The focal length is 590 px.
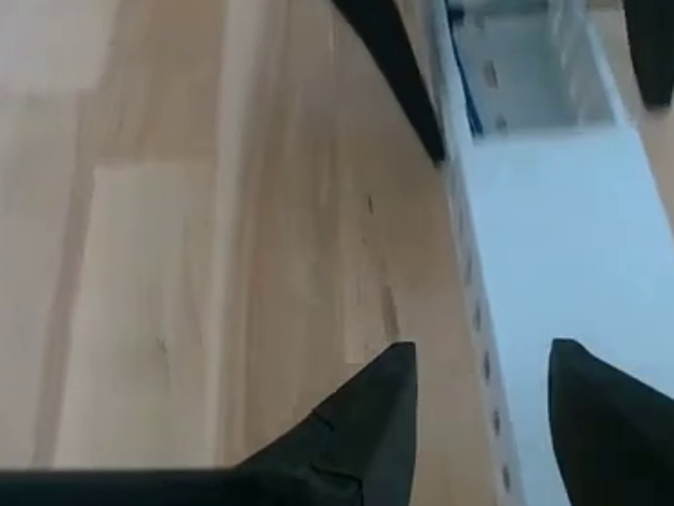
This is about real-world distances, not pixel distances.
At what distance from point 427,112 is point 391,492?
0.131 metres

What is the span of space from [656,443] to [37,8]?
27.4 centimetres

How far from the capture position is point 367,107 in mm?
219

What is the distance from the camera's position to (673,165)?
0.195m

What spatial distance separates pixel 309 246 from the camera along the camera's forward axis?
19.9 centimetres

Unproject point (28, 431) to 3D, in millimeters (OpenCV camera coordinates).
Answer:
(-89, 52, 185)

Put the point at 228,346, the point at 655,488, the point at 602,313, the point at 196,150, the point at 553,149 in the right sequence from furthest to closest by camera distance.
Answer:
the point at 196,150, the point at 228,346, the point at 553,149, the point at 602,313, the point at 655,488

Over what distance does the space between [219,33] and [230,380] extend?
138 millimetres

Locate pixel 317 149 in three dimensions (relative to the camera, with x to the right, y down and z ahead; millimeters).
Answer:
(-6, -37, 214)

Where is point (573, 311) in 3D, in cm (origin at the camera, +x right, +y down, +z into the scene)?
(5.8, 1.4, 13.8)

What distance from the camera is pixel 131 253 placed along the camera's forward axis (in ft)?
0.672

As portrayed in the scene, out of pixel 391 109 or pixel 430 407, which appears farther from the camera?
pixel 391 109

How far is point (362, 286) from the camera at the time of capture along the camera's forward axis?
0.191m

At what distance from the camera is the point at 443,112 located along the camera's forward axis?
181 millimetres

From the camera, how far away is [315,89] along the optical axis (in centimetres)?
22.4

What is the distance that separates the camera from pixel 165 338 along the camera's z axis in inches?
7.55

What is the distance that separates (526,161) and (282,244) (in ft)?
0.278

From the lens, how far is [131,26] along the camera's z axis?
0.245 m

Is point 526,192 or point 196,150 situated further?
point 196,150

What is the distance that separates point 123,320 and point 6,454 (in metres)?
0.048

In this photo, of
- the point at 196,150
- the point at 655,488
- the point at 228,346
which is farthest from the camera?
the point at 196,150

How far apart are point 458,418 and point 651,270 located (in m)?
0.070

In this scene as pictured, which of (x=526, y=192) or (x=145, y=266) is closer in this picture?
(x=526, y=192)
